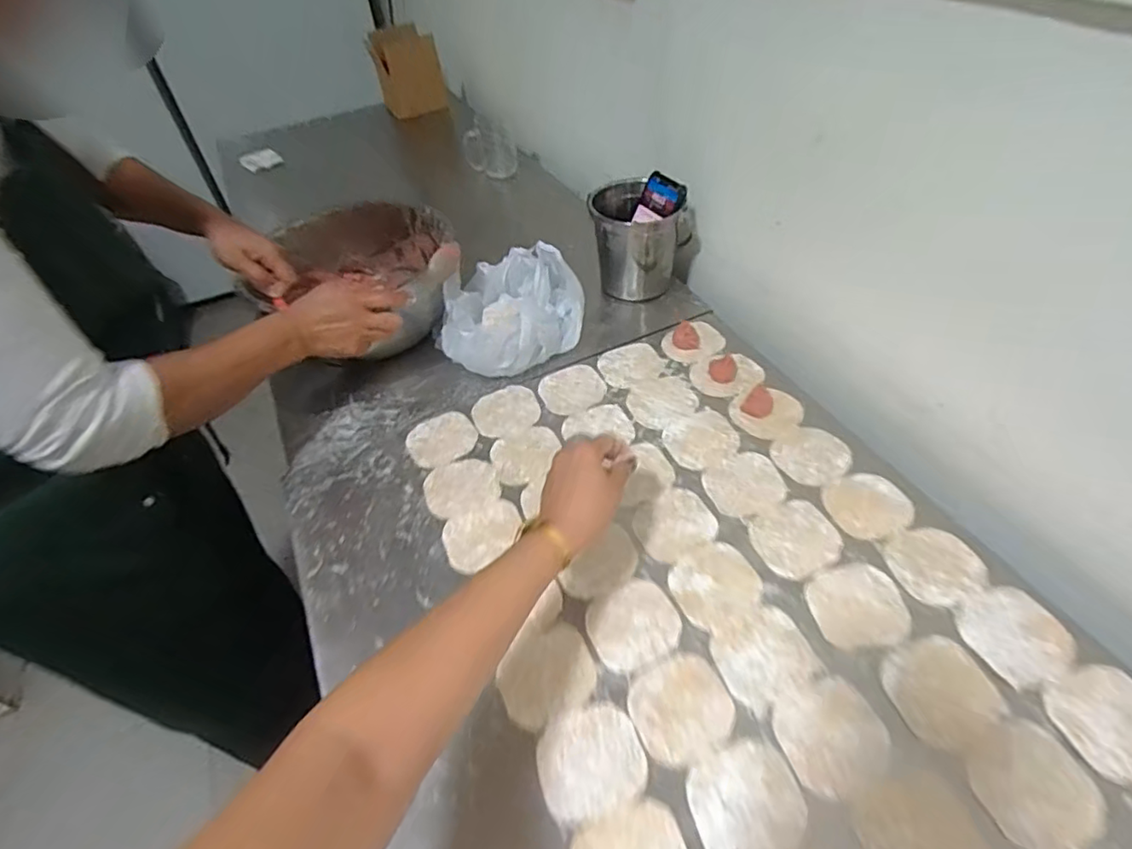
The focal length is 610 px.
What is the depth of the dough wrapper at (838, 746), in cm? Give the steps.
Opposite edges: (804, 686), (861, 790)
Real span ≈ 9.4 cm
Span in pixels = √((861 - 804)² + (790 - 686)²) = 119 px
Distance from the camera = focal length · real span / span in pixels = 610 · 9.4 / 119 = 48.2 cm
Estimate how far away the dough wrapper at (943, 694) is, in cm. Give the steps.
Opposite edges: (897, 647), (976, 738)
Real span ≈ 9.8 cm
Span in pixels = √((976 - 897)² + (738 - 647)²) = 121 px
Distance from the camera = focal length · real span / span in pixels = 610 · 9.8 / 121 = 49.4 cm
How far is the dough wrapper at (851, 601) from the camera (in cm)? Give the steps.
Opposite edges: (808, 607), (907, 607)
Real span ≈ 9.1 cm
Span in pixels = 907 - 808 = 99 px
Distance from the camera = focal length · real span / span in pixels = 610 · 9.1 / 99 = 56.1 cm
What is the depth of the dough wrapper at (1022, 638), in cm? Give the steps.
Opposite edges: (973, 594), (1059, 677)
Real span ≈ 10.3 cm
Span in pixels = √((1059 - 973)² + (677 - 594)²) = 120 px
Distance from the camera = focal length · real span / span in pixels = 610 · 10.3 / 120 = 52.4 cm
